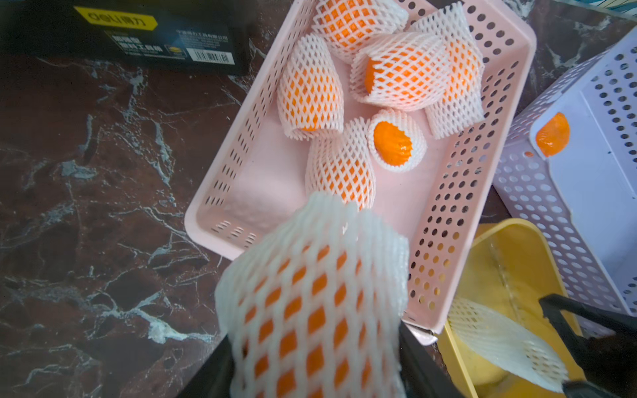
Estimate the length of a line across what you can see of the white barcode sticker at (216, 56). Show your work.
Actual span ≈ 4.2 cm
Endpoints: (189, 54), (232, 58)
Span in the image = √((232 - 189)² + (58 - 54)²) = 43 px
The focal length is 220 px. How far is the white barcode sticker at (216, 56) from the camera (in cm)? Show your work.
Depth = focal length × actual span / span in the image = 220 × 4.2 / 43 = 21.5 cm
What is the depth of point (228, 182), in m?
0.227
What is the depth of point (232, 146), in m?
0.191
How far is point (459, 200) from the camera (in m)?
0.256
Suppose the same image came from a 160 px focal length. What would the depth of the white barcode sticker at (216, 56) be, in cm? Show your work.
Depth = focal length × actual span / span in the image = 160 × 4.2 / 43 = 15.6 cm
